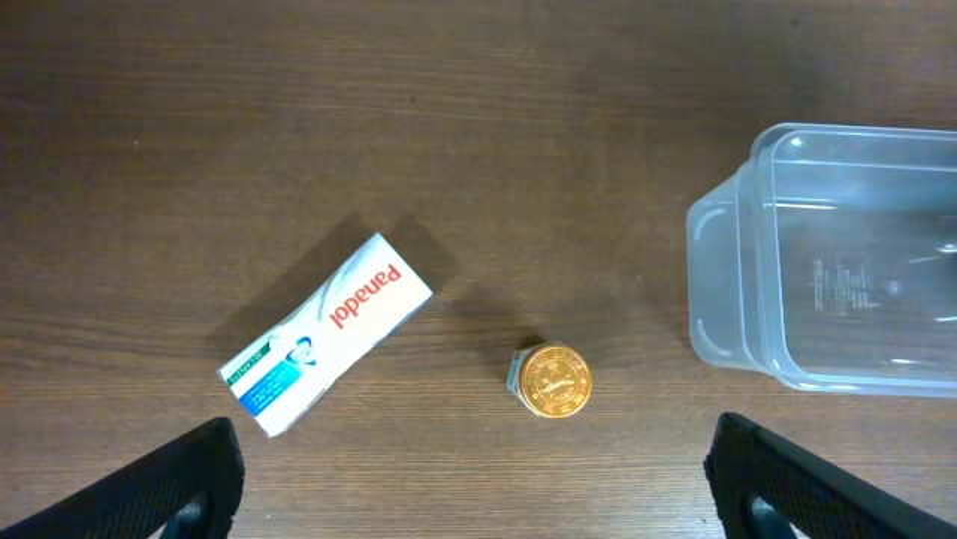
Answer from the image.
Prompt: Give the depth of the white Panadol box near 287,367 relative to the camera. Answer in cm.
Response: 27 centimeters

Prompt: How far should I advance the hand so its fingertips are level with the container near 823,232 in cm?
Response: 25 centimeters

Prompt: How far apart are the fingertips and the small jar in cm?
Response: 17 centimeters

Prompt: which way to nudge the arm for the container near 823,232, left or right
Response: right

Prompt: Quick one: lateral offset from the jaws to the white Panadol box in cm?
Response: left: 11 centimeters

